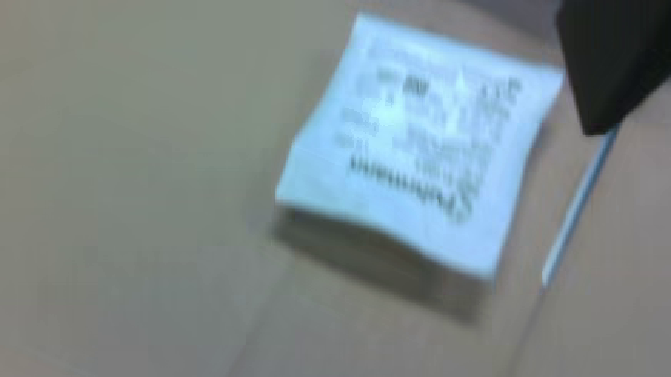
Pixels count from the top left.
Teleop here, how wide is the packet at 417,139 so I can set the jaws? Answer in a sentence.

The packet at 417,139 is approximately 7.0 centimetres in width.

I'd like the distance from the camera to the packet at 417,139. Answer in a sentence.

From where the picture was taken, the packet at 417,139 is about 31.8 centimetres away.

